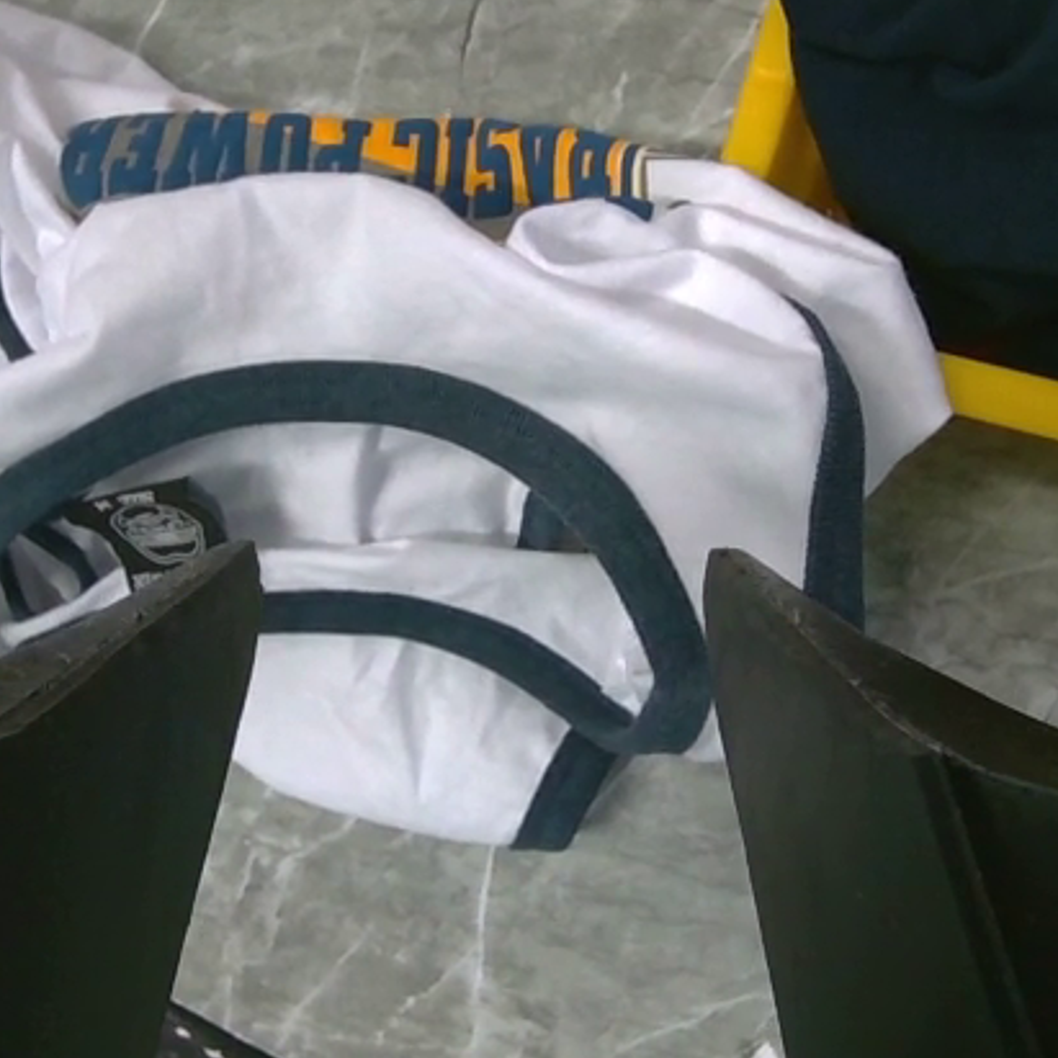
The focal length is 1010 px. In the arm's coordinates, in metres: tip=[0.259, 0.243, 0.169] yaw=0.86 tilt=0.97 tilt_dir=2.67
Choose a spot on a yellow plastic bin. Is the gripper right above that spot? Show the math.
Yellow plastic bin: pixel (768, 142)
Spot straight below the gripper: (614, 549)
Error right in the image ≈ 0.034 m
Error up in the image ≈ 0.092 m
Image right, in the arm's axes = (cos(yaw), sin(yaw)) = (cos(0.86), sin(0.86)) = (0.652, 0.758)
Image up, in the arm's axes = (-sin(yaw), cos(yaw)) = (-0.758, 0.652)
Move = error right * image right + error up * image up = 0.034 * (0.652, 0.758) + 0.092 * (-0.758, 0.652) = (-0.048, 0.086) m
Target = tip + move = (0.259, 0.243) + (-0.048, 0.086) = (0.211, 0.329) m
Length of the move = sqrt((-0.048)^2 + 0.086^2) = 0.098 m
Lined up (within 0.02 m)? 0.098 >= 0.02, so no
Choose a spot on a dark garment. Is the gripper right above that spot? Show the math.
Dark garment: pixel (1054, 73)
Spot straight below the gripper: (614, 549)
Error right in the image ≈ 0.089 m
Error up in the image ≈ 0.090 m
Image right, in the arm's axes = (cos(yaw), sin(yaw)) = (cos(0.86), sin(0.86)) = (0.652, 0.758)
Image up, in the arm's axes = (-sin(yaw), cos(yaw)) = (-0.758, 0.652)
Move = error right * image right + error up * image up = 0.089 * (0.652, 0.758) + 0.090 * (-0.758, 0.652) = (-0.010, 0.126) m
Target = tip + move = (0.259, 0.243) + (-0.010, 0.126) = (0.249, 0.369) m
Length of the move = sqrt((-0.010)^2 + 0.126^2) = 0.126 m
Lined up (within 0.02 m)? 0.126 >= 0.02, so no
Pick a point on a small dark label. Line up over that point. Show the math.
Small dark label: pixel (158, 529)
Spot straight below the gripper: (614, 549)
Error right in the image ≈ -0.132 m
Error up in the image ≈ 0.004 m
Image right, in the arm's axes = (cos(yaw), sin(yaw)) = (cos(0.86), sin(0.86)) = (0.652, 0.758)
Image up, in the arm's axes = (-sin(yaw), cos(yaw)) = (-0.758, 0.652)
Move = error right * image right + error up * image up = -0.132 * (0.652, 0.758) + 0.004 * (-0.758, 0.652) = (-0.089, -0.097) m
Target = tip + move = (0.259, 0.243) + (-0.089, -0.097) = (0.170, 0.146) m
Length of the move = sqrt((-0.089)^2 + (-0.097)^2) = 0.132 m
Already lined up (within 0.02 m)? 0.132 >= 0.02, so no
